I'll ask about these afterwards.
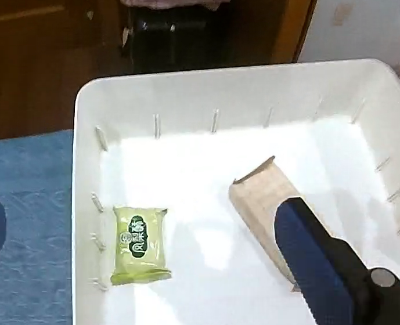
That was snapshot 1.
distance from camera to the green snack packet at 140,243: 29.5 centimetres
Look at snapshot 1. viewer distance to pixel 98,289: 26.3 centimetres
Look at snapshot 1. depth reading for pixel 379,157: 36.2 centimetres
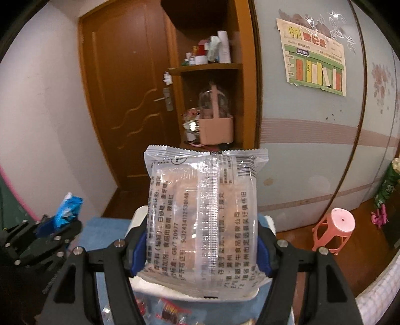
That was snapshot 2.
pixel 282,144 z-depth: 62.2 centimetres
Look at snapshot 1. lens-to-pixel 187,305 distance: 28.8 centimetres
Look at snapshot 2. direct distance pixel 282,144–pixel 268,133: 9.4 centimetres
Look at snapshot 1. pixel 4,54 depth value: 125.3 centimetres
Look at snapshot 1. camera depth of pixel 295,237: 10.7 centimetres
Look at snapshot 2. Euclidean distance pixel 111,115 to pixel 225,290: 147.5 centimetres
